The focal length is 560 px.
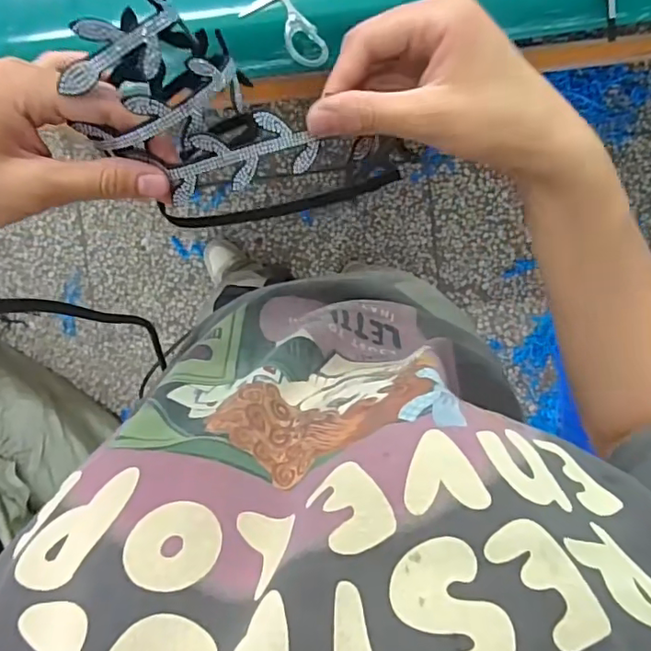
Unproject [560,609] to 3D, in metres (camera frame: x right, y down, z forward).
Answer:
(0.069, 0.083, 0.168)

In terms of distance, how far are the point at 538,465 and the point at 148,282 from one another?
1191 mm

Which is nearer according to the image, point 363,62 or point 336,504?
point 336,504

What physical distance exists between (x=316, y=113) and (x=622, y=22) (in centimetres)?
45.2

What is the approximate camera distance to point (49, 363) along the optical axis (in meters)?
1.306

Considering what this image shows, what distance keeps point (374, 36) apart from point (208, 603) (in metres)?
0.236

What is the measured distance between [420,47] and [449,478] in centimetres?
18.5

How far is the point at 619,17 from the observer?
527 millimetres

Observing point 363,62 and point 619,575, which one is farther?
point 363,62

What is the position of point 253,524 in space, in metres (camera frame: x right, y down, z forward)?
(-0.027, 0.075, 0.212)

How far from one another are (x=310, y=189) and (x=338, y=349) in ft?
3.156

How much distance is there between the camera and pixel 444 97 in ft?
0.799

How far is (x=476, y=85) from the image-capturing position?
0.240 meters

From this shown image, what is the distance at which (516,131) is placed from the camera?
0.247 m

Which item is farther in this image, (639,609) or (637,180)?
(637,180)

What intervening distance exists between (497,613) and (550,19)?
1.817 feet

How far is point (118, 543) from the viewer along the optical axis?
19.2 centimetres

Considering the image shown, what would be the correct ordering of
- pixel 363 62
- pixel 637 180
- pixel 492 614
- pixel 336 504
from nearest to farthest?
pixel 492 614, pixel 336 504, pixel 363 62, pixel 637 180

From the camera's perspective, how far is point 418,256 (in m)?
1.274

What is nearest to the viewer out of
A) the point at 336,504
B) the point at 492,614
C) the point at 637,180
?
the point at 492,614

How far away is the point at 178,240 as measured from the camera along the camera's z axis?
4.199 feet

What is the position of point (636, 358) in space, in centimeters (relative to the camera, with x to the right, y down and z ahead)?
(15.9, 1.6, 29.0)

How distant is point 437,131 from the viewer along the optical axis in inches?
9.77
